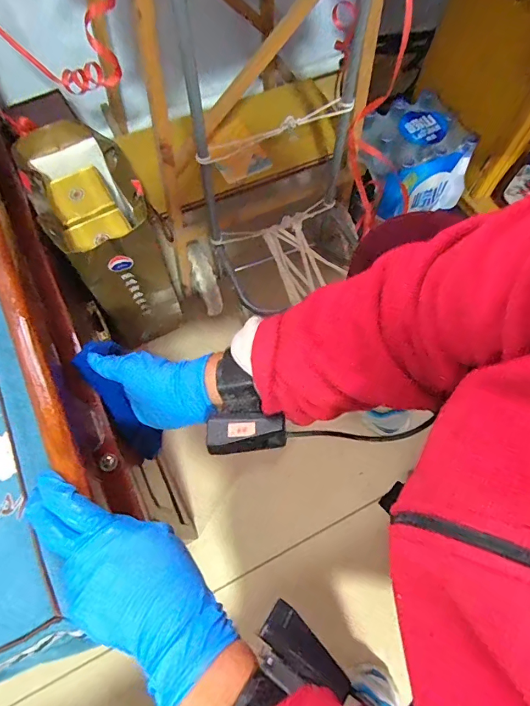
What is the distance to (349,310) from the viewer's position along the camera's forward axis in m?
0.325

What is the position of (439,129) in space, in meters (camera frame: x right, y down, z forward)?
(0.321, -0.412, 0.767)

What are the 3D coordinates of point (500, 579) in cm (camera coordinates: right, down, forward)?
(9.8, 9.5, 17.6)

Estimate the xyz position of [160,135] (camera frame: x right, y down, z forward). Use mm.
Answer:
(-143, -297, 571)

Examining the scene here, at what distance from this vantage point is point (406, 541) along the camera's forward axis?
0.796 feet

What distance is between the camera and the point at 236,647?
0.282 meters

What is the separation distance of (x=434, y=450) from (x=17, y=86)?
0.928 m

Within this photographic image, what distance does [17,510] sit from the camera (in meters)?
0.357

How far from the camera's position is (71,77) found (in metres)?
0.612

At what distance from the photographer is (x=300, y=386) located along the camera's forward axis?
13.72 inches

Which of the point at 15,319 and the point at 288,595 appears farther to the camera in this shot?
the point at 288,595

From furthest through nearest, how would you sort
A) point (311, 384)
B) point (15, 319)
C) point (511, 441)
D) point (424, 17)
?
point (424, 17), point (15, 319), point (311, 384), point (511, 441)

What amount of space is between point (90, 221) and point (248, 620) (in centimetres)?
69.3

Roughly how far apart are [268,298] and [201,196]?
15.86 inches

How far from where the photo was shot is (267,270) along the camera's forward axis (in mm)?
1030

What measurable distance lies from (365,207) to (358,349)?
0.582m

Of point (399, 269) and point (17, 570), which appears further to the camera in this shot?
point (17, 570)

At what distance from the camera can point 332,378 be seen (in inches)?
13.47

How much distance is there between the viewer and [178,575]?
1.004ft

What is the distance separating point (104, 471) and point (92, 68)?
53.6 cm

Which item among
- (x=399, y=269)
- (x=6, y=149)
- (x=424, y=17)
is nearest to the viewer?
(x=399, y=269)

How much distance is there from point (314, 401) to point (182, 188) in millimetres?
494

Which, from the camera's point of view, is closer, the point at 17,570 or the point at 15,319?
the point at 17,570
